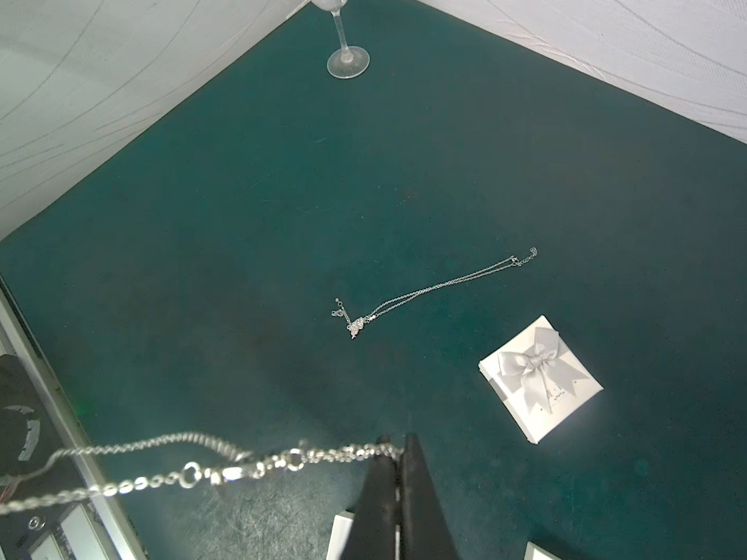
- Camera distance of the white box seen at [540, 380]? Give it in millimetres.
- ~312 mm
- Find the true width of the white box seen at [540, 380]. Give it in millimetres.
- ~75 mm
